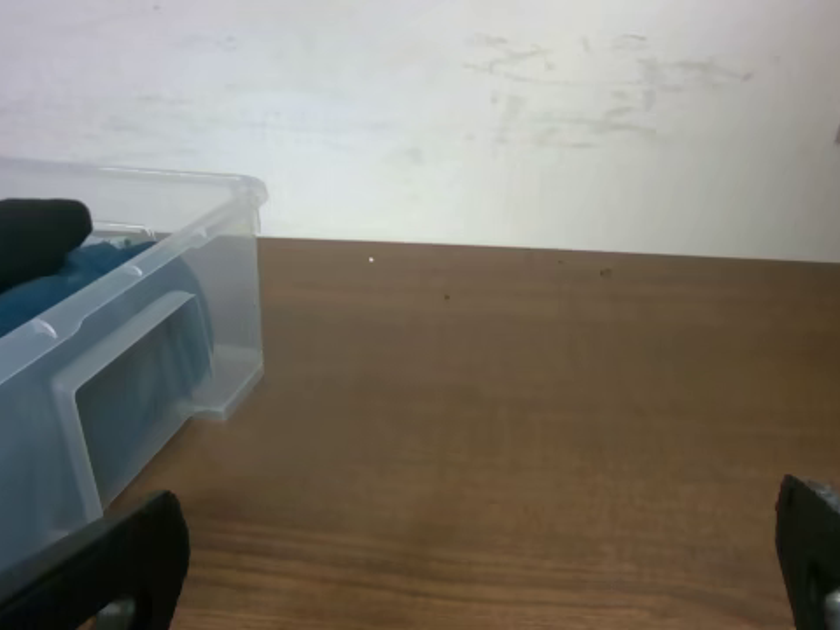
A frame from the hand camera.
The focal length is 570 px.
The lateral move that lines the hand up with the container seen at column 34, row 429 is 0.168m to the left.
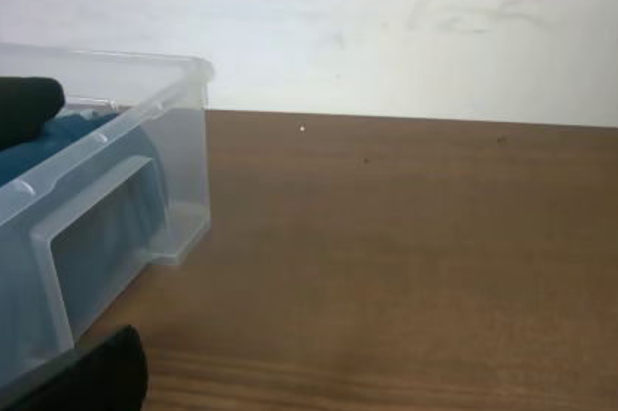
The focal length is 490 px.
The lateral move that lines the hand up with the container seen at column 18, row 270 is 0.168m to the left.
